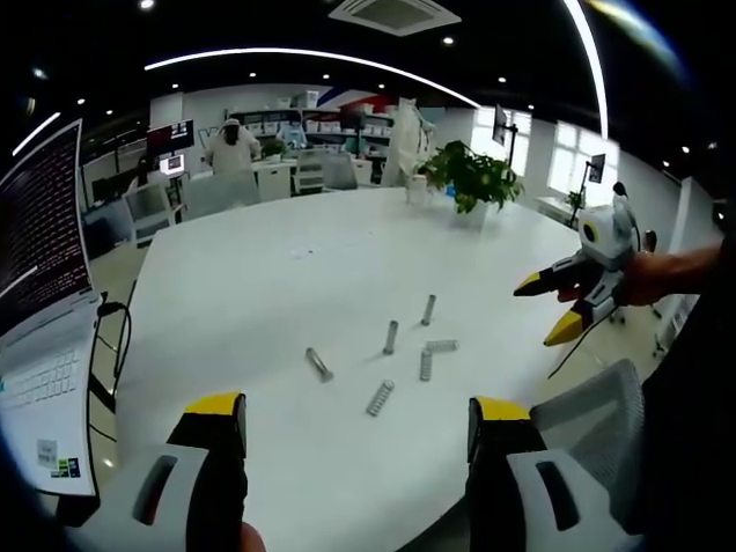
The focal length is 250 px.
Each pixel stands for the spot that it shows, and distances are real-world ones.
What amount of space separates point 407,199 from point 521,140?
5441mm

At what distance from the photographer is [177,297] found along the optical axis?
41.6 cm

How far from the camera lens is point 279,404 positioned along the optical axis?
264 mm

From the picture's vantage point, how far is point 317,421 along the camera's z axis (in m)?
0.25

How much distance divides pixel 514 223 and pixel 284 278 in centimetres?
116.8

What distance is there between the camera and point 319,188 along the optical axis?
2797 mm

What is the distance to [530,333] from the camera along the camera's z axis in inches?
15.89

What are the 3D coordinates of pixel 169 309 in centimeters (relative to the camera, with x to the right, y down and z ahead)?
(-41.0, 6.4, 38.1)

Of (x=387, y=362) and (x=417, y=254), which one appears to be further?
(x=417, y=254)

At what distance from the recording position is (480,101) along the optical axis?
4548mm

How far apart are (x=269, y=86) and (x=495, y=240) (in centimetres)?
600.5

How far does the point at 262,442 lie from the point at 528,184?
19.857 ft

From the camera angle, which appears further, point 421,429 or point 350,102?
point 350,102

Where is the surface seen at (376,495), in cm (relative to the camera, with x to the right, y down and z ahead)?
(1.1, 22.5, 17.6)

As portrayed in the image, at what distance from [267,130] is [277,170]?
2.94m

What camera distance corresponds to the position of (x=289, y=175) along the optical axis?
109.12 inches

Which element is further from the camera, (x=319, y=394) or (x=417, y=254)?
(x=417, y=254)

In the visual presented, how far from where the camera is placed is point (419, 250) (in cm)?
68.0

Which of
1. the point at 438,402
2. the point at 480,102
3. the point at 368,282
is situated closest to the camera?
the point at 438,402

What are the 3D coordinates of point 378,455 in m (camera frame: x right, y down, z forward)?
(0.014, 0.199, 0.220)

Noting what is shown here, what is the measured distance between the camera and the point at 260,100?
4149 mm

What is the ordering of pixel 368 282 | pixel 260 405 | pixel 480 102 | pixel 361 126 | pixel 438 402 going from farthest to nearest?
pixel 480 102 > pixel 361 126 > pixel 368 282 > pixel 438 402 > pixel 260 405

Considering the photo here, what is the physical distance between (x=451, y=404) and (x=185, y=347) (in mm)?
422
